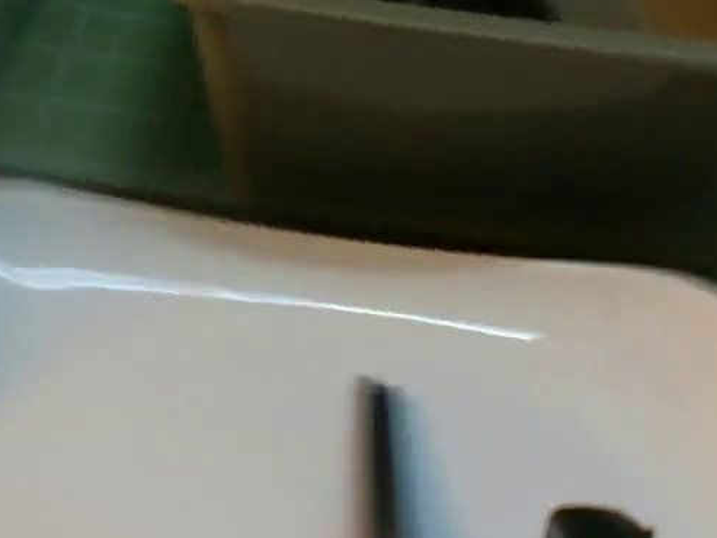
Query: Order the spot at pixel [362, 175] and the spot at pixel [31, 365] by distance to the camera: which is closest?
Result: The spot at pixel [31, 365]
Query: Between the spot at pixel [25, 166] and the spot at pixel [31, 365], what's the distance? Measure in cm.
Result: 10.5 centimetres
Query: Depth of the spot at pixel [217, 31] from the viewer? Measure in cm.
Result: 36.2 centimetres
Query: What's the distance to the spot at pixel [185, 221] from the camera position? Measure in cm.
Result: 38.0 centimetres
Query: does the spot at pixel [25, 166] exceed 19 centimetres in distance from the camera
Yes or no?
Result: Yes
